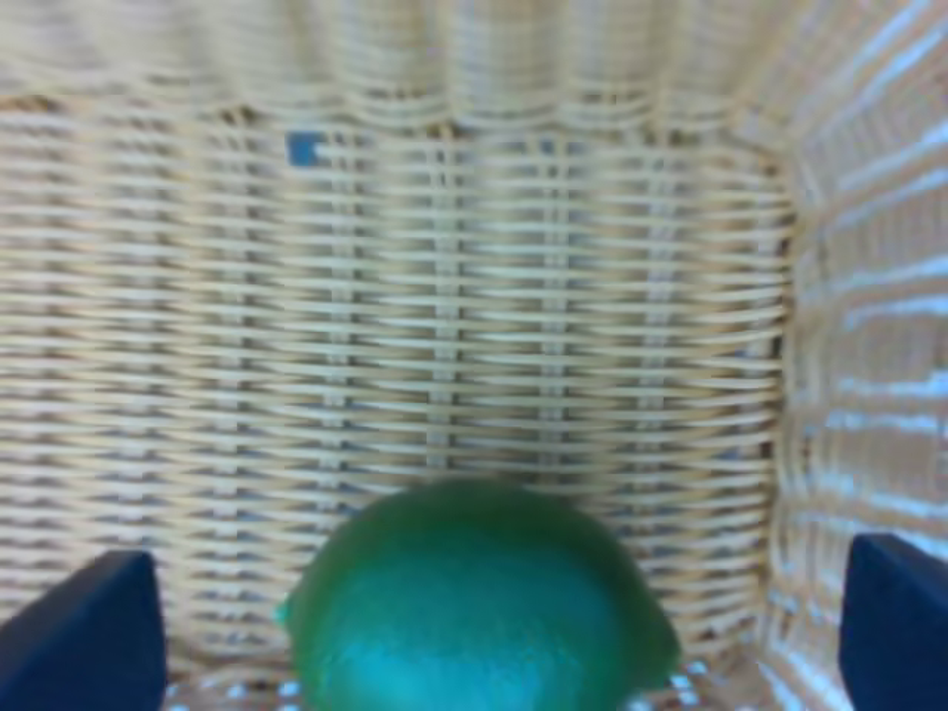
distance from fingertips to the orange-tan basket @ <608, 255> in inches? Just the number.
4.9

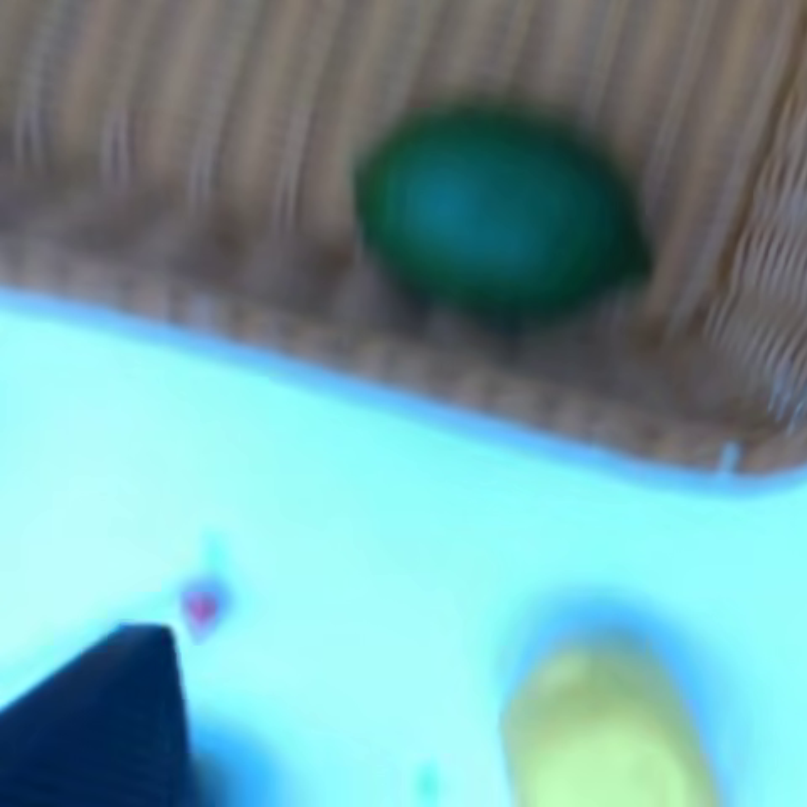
distance from fingertips to the orange-tan basket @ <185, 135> in inches? Just the number.
9.2

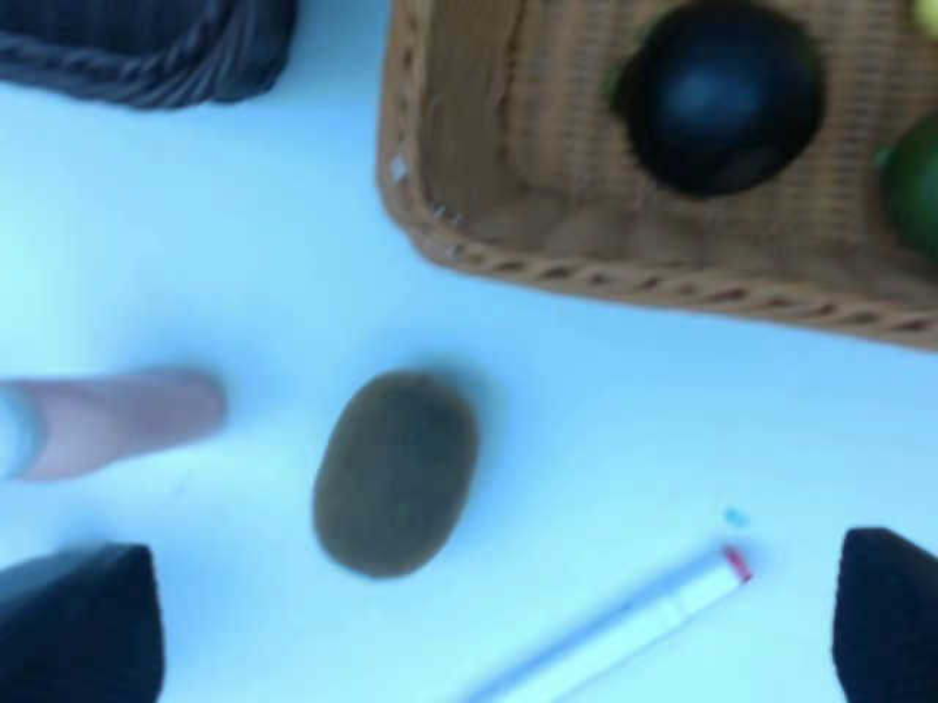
distance from fingertips to the black fruit @ <718, 98> in inches? Just the number.
7.5

